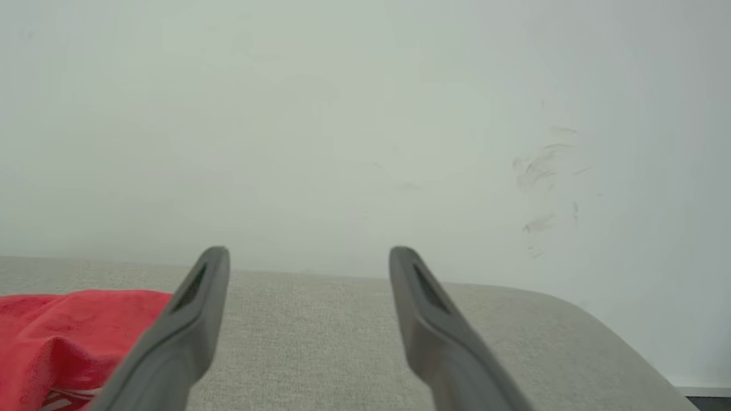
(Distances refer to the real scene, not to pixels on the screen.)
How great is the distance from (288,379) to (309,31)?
0.444m

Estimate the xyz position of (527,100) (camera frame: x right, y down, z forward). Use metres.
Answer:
(0.222, -0.145, 0.609)

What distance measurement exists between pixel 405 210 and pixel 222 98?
0.315m

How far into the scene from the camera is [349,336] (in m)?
0.348

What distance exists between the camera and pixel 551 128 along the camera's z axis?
2.051ft

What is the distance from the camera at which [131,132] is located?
54.8cm

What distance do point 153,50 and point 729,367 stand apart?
1.144 metres

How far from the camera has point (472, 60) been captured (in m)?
0.583

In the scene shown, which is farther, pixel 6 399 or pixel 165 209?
pixel 165 209

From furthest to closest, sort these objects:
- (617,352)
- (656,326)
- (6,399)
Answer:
(656,326) > (617,352) > (6,399)

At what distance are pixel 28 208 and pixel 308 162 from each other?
1.482 ft

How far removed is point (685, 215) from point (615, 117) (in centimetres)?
21.4

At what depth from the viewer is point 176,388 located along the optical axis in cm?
6.9

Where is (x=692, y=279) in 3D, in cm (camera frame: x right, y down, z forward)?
(54.8, 12.6, 73.7)

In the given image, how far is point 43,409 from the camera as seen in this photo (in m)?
0.184

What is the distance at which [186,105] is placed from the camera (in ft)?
1.800

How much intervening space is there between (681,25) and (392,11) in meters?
0.394

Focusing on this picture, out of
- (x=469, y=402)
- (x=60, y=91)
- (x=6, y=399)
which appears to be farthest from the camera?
(x=60, y=91)

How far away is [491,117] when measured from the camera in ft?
1.997

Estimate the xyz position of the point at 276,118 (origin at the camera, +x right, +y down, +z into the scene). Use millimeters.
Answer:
(-127, -124, 571)

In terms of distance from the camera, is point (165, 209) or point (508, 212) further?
point (508, 212)

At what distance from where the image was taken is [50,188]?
0.553 metres

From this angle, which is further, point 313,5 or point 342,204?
point 342,204
